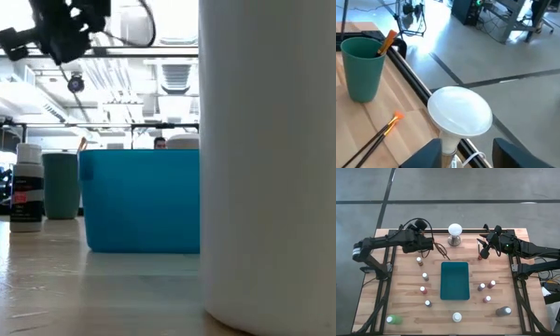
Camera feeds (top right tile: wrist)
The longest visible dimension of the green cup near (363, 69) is 13.8 cm.
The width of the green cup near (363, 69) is 7.9 cm.
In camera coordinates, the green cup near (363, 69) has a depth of 45.5 cm.
